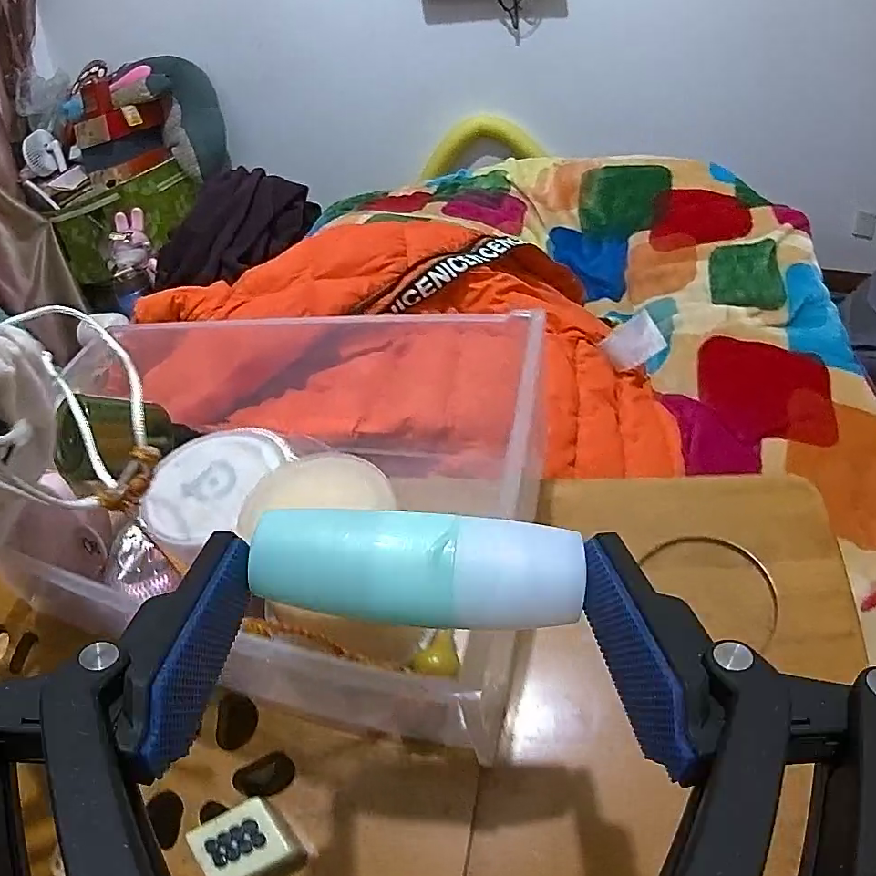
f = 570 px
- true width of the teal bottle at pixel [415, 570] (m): 0.02
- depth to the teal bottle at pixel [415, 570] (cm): 10
